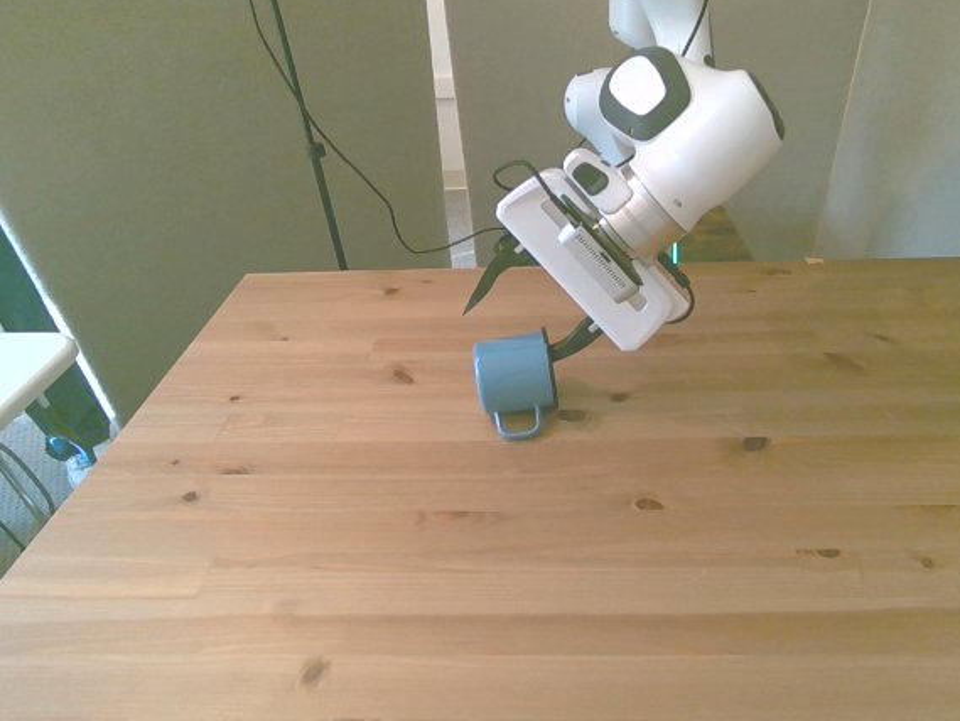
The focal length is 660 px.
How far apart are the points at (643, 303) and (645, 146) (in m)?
0.148
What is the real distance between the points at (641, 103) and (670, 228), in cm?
11.5
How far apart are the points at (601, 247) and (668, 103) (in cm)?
14.0
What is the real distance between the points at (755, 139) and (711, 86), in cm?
6.4
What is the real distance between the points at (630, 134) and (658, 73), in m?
0.058
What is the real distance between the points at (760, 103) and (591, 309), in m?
0.238
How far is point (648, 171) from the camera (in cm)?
59.2
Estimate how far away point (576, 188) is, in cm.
60.4
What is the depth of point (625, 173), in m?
0.608
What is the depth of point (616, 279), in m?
0.642
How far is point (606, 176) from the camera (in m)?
0.604
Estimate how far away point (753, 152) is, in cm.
56.8
